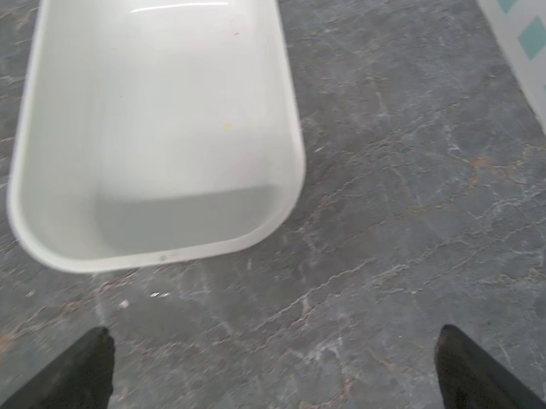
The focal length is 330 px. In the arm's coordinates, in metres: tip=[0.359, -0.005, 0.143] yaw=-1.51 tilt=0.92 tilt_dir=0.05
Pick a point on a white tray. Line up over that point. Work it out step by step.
White tray: at (159, 160)
Spot straight below the gripper: (266, 342)
Gap right in the image ≈ -0.084 m
Gap up in the image ≈ 0.119 m
Image right, in the arm's axes = (cos(yaw), sin(yaw)) = (cos(-1.51), sin(-1.51)) = (0.061, -0.998)
Image up, in the arm's axes = (-sin(yaw), cos(yaw)) = (0.998, 0.061)
Move = gap right × image right + gap up × image up = -0.084 × (0.061, -0.998) + 0.119 × (0.998, 0.061) = (0.114, 0.091) m
Goal = tip + move = (0.359, -0.005) + (0.114, 0.091) = (0.473, 0.086) m
Distance to move = √(0.114² + 0.091²) = 0.146 m
Already lined up (within 0.02 m)? 0.146 ≥ 0.02, so no
